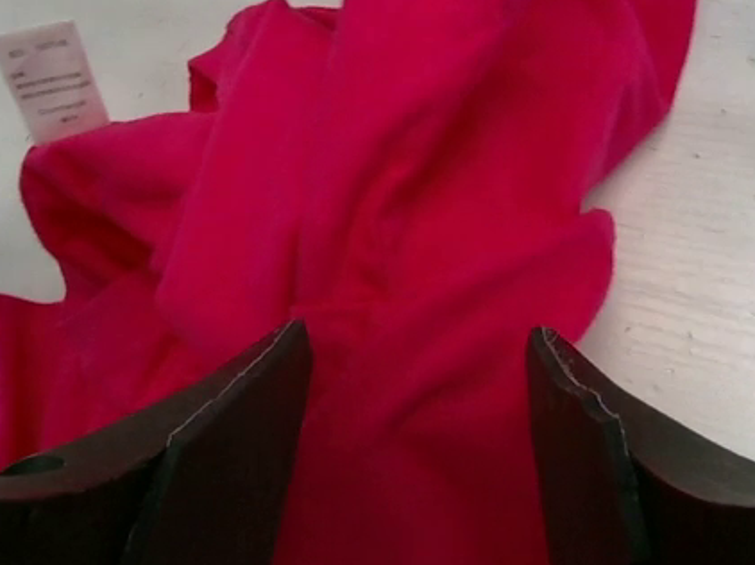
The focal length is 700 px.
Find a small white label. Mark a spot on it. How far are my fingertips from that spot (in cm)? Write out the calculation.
Where the fingertips would meet: at (416, 344), depth ≈ 14.9 cm
Small white label: at (42, 59), depth ≈ 21.1 cm
Ahead = object depth - fingertip depth = 21.1 - 14.9 = 6.2 cm
Right of the fingertips ≈ -11.7 cm
Down from the fingertips ≈ -7.9 cm
Straight-line distance = √(ahead² + right² + down²) = √(6.2² + (-11.7)² + (-7.9)²) = 15.4 cm
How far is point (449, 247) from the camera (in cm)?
16.1
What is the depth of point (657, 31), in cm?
23.8
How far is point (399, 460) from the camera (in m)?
0.146
